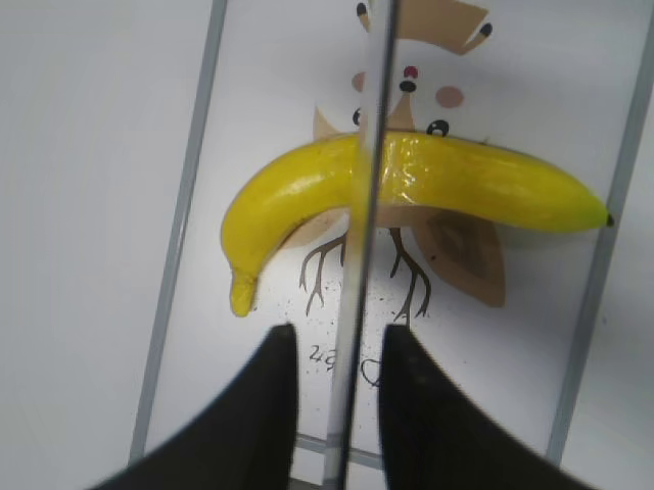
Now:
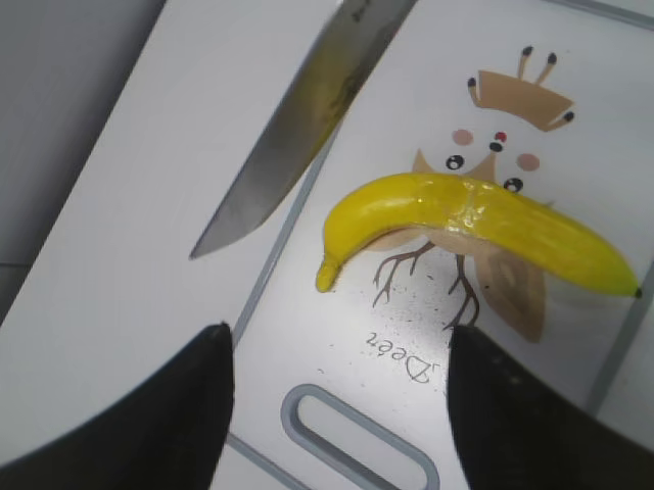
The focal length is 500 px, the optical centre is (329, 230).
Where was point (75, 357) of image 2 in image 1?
out of view
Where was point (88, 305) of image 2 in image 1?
out of view
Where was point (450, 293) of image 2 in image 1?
[392, 276]
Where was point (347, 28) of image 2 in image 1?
out of view
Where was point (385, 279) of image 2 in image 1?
[313, 278]
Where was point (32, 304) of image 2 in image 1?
out of view
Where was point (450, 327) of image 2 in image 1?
[401, 315]
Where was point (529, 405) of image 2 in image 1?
on the gripper
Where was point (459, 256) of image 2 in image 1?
[393, 230]
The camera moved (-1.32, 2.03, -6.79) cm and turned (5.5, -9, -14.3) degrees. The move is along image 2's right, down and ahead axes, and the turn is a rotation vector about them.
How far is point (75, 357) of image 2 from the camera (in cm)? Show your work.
Same point in image 1: out of view, so can't triangulate
Estimated depth ≈ 39.3 cm
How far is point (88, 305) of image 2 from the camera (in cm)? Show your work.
Same point in image 1: out of view, so can't triangulate
Estimated depth ≈ 39.4 cm
